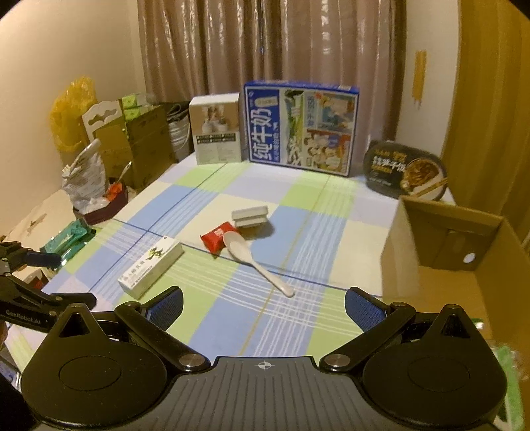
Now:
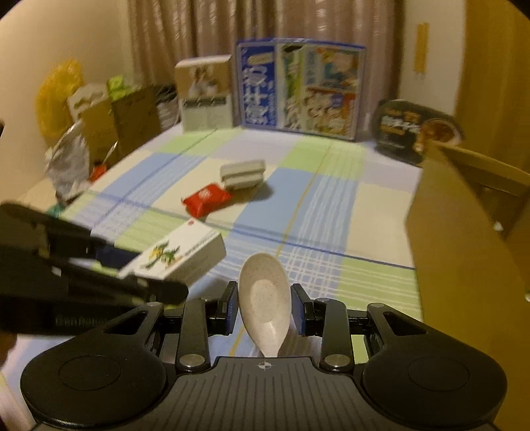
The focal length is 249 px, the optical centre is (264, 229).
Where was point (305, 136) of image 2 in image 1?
[305, 172]
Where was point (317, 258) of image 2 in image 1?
[305, 287]
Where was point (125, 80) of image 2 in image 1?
[138, 99]
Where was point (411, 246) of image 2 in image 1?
[382, 278]
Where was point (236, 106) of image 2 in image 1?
[244, 142]
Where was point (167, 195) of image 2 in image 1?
[187, 230]
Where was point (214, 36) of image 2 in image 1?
[223, 57]
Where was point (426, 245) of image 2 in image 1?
[390, 280]
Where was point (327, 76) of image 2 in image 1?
[324, 119]
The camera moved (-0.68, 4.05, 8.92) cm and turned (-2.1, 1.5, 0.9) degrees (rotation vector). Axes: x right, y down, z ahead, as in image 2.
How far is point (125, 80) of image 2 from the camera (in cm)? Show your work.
In image 1: (138, 99)
Lens distortion: too large to triangulate
Depth by eye ≈ 104.9 cm
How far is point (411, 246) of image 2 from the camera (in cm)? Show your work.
In image 1: (382, 278)
Lens distortion: too large to triangulate
Depth by eye ≈ 27.4 cm
